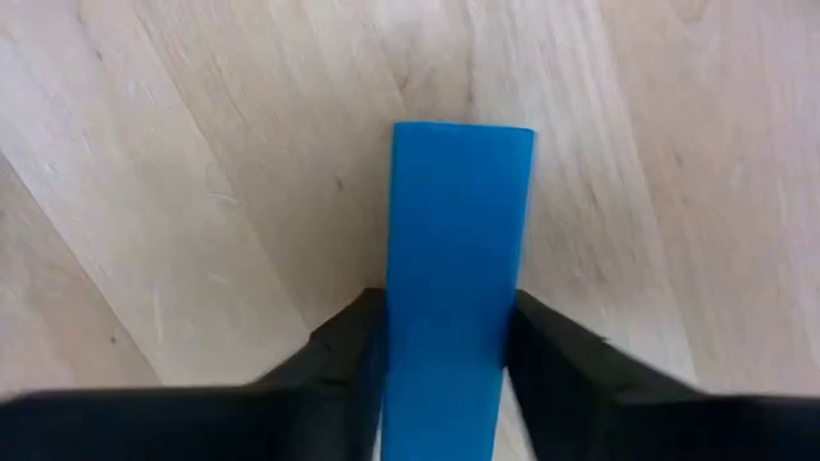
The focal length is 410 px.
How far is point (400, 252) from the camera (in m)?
0.090
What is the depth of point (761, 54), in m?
0.086
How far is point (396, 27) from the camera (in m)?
0.085
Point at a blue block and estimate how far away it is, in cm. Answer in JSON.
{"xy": [459, 183], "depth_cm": 8.7}
